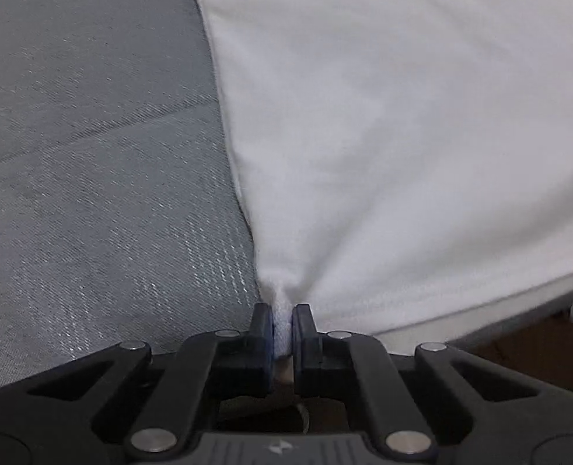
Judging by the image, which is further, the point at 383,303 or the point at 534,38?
the point at 534,38

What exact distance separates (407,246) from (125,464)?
138 mm

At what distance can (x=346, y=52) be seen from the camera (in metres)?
0.196

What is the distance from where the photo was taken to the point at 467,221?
175 mm

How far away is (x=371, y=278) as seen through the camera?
165 mm

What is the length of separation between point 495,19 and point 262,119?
15.4 cm

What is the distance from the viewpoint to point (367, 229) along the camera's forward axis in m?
0.172

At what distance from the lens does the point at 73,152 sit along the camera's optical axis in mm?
179

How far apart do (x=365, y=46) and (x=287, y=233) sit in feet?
0.346

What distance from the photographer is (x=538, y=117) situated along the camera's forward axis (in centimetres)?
19.3

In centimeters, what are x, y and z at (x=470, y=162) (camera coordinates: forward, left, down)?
(18.1, -8.3, -3.1)

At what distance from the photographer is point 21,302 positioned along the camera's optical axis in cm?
16.5

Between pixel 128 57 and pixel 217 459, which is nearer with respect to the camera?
pixel 217 459

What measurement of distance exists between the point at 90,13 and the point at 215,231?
0.453 ft

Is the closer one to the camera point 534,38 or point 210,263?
point 210,263

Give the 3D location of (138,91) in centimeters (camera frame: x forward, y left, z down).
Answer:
(18.8, 7.0, -6.6)

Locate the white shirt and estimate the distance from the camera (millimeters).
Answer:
(412,52), 200 millimeters

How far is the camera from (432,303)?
164 millimetres

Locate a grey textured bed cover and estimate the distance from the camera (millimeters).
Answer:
[2,144], 176 millimeters
